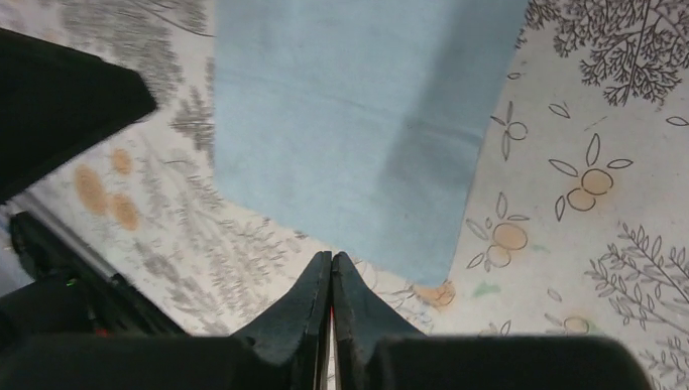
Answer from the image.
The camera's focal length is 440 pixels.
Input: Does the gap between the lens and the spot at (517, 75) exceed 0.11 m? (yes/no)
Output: Yes.
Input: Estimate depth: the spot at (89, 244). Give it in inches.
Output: Its depth is about 13.7 in.
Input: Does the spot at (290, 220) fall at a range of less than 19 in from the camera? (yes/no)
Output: Yes.
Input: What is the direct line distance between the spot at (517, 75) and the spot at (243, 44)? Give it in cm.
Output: Close to 12.4 cm.
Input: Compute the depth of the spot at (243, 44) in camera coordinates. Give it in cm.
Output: Estimated at 20.7 cm.
